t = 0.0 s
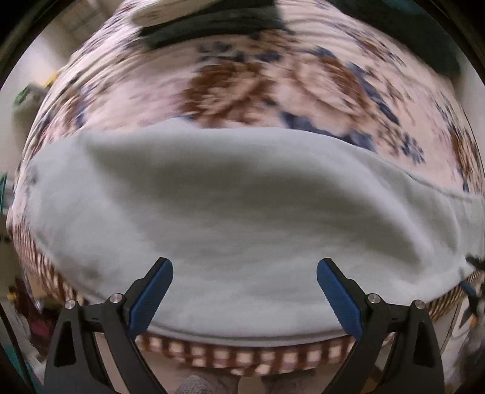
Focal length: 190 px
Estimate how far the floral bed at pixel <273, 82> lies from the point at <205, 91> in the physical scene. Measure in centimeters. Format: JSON {"answer_cm": 10.3}
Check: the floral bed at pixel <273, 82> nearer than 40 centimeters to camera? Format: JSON {"answer": true}
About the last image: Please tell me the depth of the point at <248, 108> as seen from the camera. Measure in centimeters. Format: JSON {"answer_cm": 22.2}
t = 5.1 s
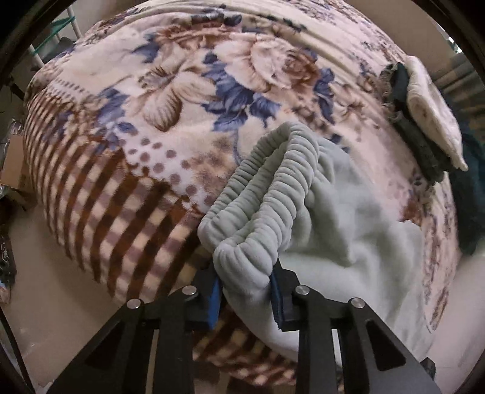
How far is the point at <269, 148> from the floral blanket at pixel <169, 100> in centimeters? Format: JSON {"answer_cm": 14.1}
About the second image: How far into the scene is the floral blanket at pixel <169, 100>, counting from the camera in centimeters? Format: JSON {"answer_cm": 18.4}
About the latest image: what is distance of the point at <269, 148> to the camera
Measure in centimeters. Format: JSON {"answer_cm": 14.5}
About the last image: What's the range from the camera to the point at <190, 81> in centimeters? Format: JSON {"answer_cm": 19.2}
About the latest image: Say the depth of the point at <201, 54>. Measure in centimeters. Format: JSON {"answer_cm": 20.0}
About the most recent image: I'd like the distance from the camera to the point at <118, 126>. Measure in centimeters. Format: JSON {"answer_cm": 16.5}
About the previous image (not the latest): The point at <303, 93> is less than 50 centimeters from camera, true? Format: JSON {"answer": true}
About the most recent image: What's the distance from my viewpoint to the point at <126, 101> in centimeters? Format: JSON {"answer_cm": 17.3}
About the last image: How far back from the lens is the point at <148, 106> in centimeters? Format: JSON {"answer_cm": 17.8}
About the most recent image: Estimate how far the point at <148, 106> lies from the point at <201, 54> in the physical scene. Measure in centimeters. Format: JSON {"answer_cm": 11.8}
